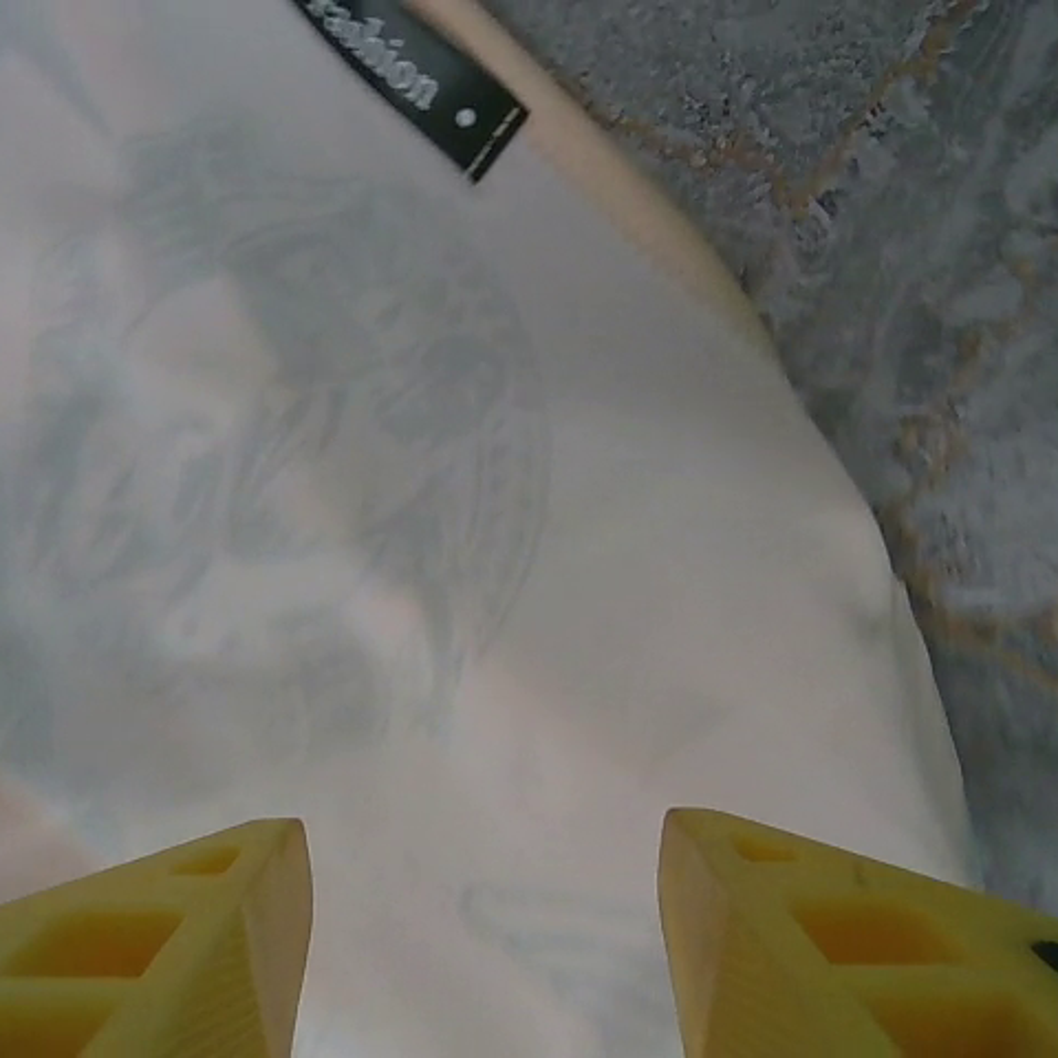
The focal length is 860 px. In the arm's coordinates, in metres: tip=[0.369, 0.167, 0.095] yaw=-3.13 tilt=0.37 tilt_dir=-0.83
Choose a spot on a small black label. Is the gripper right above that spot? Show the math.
Small black label: at (419, 84)
Where the gripper would land: (582, 650)
Gap right in the picture ≈ -0.029 m
Gap up in the picture ≈ 0.104 m
Picture right, in the arm's axes = (cos(yaw), sin(yaw)) = (cos(-3.13), sin(-3.13)) = (-1.000, -0.012)
Picture up, in the arm's axes = (-sin(yaw), cos(yaw)) = (0.012, -1.000)
Move = gap right · picture right + gap up · picture up = -0.029 · (-1.000, -0.012) + 0.104 · (0.012, -1.000) = (0.030, -0.104) m
New position = tip + move = (0.369, 0.167) + (0.030, -0.104) = (0.399, 0.063) m
Length of the move = √(0.030² + (-0.104)²) = 0.108 m
Lined up (within 0.02 m)? 0.108 ≥ 0.02, so no
